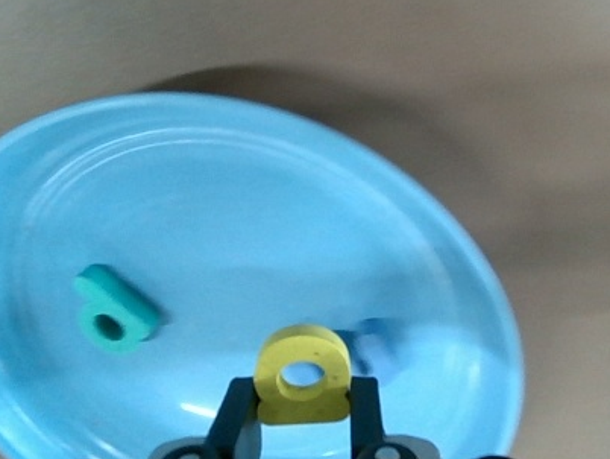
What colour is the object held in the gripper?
The object held in the gripper is yellow.
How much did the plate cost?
I can't tell the plate's price from the photo.
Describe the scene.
A black gripper holds a yellow piece with a round hole over a large blue plate. A teal piece with a hole lies on the left of the plate, and a blurry blue object is partly hidden behind the yellow piece. The plate rests on a plain brownish-grey surface.
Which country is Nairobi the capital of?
Kenya
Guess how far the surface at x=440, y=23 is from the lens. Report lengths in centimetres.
Maybe 15.2 centimetres.
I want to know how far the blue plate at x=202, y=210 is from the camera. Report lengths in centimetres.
19.0 centimetres.
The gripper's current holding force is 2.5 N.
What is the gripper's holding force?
2.5 N
